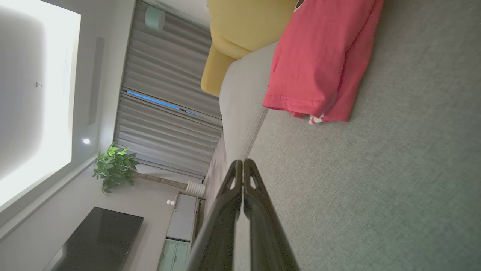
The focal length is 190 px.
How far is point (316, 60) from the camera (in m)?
0.18
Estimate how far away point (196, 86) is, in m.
3.53
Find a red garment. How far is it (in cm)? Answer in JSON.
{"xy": [324, 45], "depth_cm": 17.9}
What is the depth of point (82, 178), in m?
3.05
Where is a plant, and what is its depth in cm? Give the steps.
Position in the image: (114, 168)
Endpoints: (109, 192), (119, 151)
Apparent size = sqrt((119 - 109)^2 + (192 - 151)^2) = 42 px
Real size: about 71.3 cm
Depth = focal length * real size / apparent size = 190 * 71.3 / 42 = 322.5 cm
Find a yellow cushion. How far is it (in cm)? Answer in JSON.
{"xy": [219, 61], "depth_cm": 253.7}
